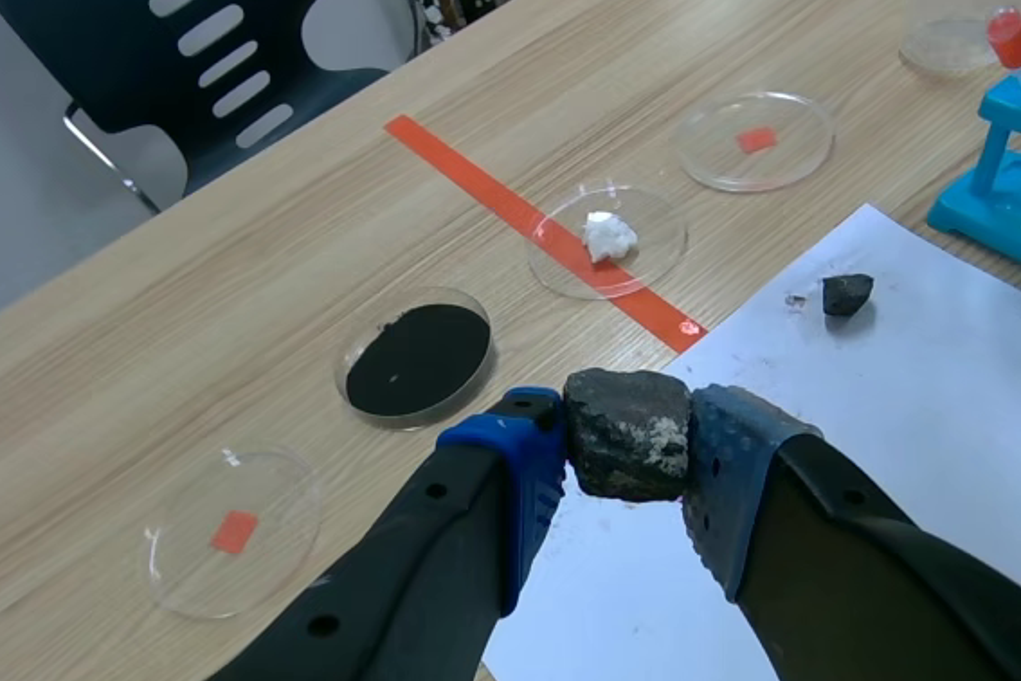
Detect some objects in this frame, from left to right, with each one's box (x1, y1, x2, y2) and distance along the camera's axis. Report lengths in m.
- clear petri dish: [146, 447, 321, 618]; 0.349 m
- red tape strip: [211, 510, 259, 555]; 0.348 m
- clear petri dish: [335, 288, 495, 431]; 0.384 m
- black powder: [346, 304, 490, 418]; 0.383 m
- red tape strip: [385, 115, 708, 353]; 0.363 m
- clear petri dish: [528, 180, 688, 299]; 0.405 m
- white chunk: [583, 211, 637, 265]; 0.390 m
- clear petri dish: [675, 92, 834, 193]; 0.430 m

